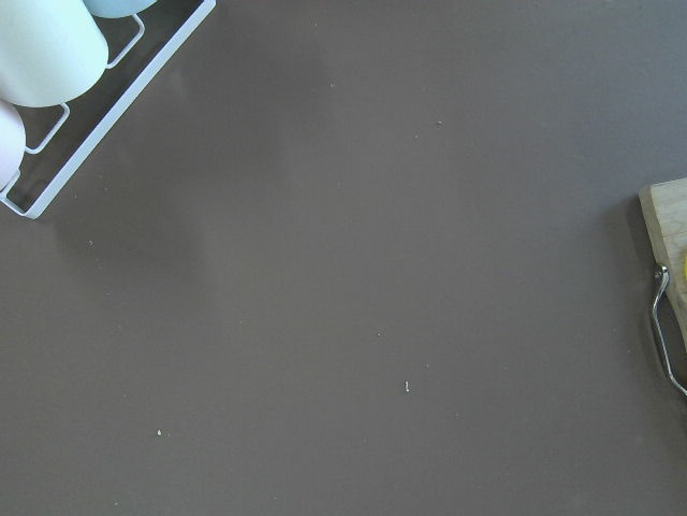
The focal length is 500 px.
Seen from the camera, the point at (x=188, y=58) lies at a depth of 39.8 cm.
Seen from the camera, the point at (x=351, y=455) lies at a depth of 37.1 cm.
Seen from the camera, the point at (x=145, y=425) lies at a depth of 37.0 cm.
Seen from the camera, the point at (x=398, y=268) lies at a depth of 38.5 cm.
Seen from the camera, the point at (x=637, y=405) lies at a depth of 37.8 cm.
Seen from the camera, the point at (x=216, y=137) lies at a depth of 39.2 cm.
